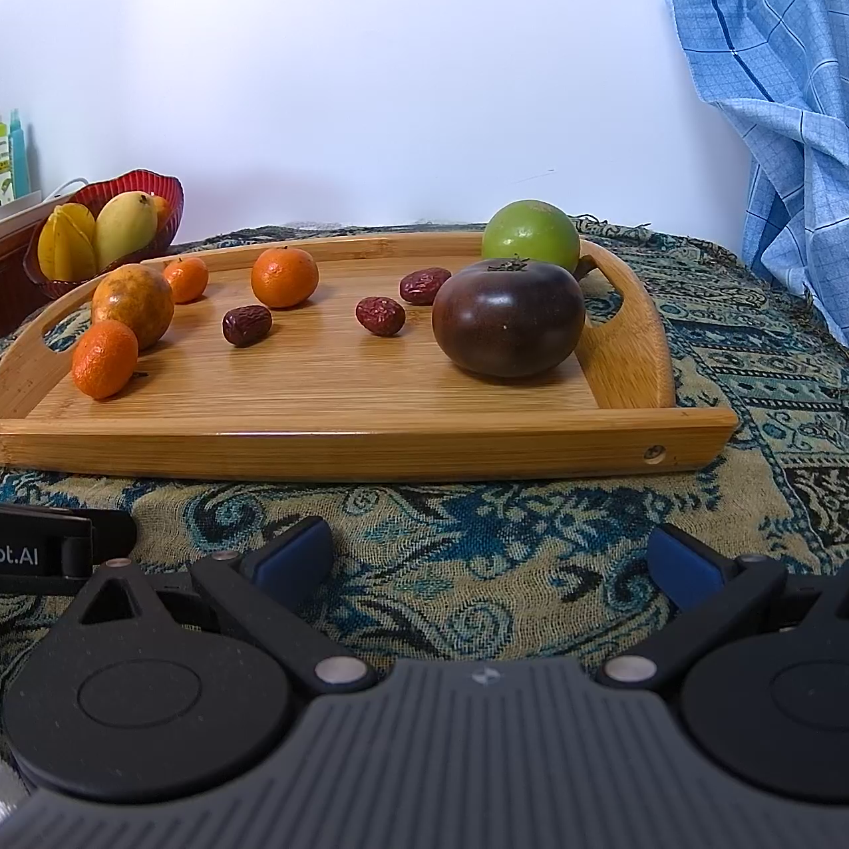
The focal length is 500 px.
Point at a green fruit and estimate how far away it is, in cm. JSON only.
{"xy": [531, 235], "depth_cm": 26.1}
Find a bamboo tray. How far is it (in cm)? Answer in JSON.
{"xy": [335, 390], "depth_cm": 20.6}
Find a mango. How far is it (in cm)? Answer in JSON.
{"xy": [125, 224], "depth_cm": 37.9}
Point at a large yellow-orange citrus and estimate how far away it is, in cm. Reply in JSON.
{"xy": [133, 304], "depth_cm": 21.4}
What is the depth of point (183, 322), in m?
0.270
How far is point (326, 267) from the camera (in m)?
0.348
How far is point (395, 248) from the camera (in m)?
0.360
